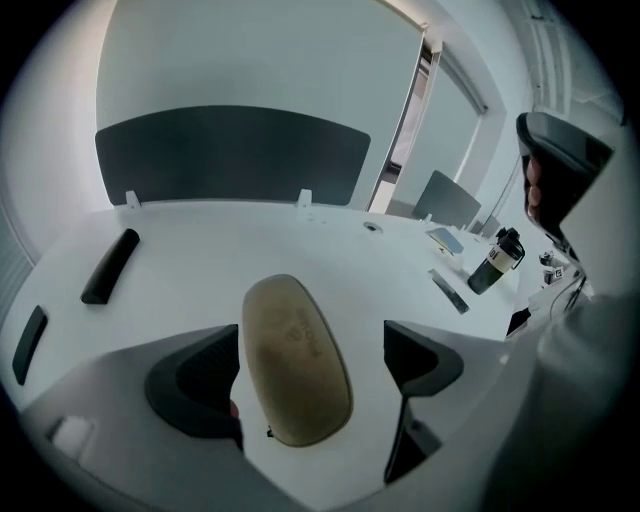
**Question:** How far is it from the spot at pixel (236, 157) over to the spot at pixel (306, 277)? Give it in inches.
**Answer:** 13.3in.

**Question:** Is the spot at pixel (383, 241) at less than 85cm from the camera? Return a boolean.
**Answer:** True

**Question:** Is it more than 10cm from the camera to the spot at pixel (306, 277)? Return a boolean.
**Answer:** True

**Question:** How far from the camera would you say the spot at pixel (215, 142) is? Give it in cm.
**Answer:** 27.0cm.

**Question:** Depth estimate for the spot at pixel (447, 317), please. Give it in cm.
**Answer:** 24.4cm.

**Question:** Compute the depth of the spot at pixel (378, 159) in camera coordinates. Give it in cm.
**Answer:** 58.1cm.

